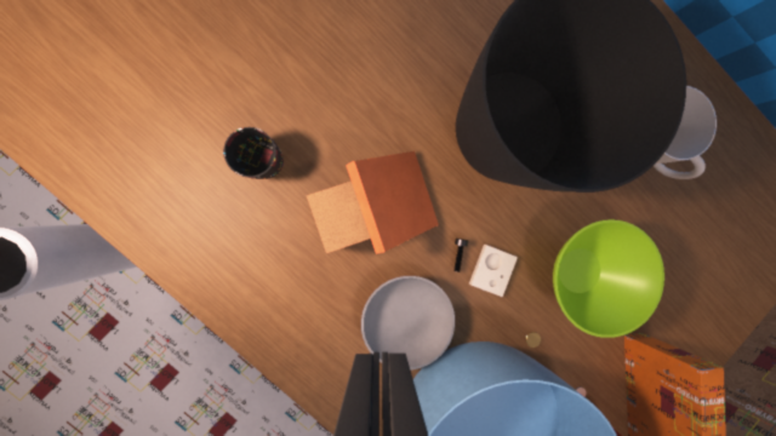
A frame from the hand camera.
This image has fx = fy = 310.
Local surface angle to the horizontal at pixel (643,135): 83°
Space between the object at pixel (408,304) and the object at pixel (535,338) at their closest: 13 cm
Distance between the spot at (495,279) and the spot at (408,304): 13 cm
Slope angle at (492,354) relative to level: 87°
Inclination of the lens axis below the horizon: 84°
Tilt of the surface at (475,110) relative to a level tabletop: 84°
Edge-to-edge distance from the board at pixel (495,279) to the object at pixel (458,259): 2 cm
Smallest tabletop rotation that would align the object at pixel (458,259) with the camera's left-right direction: 81°
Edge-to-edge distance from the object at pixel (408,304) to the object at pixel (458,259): 4 cm
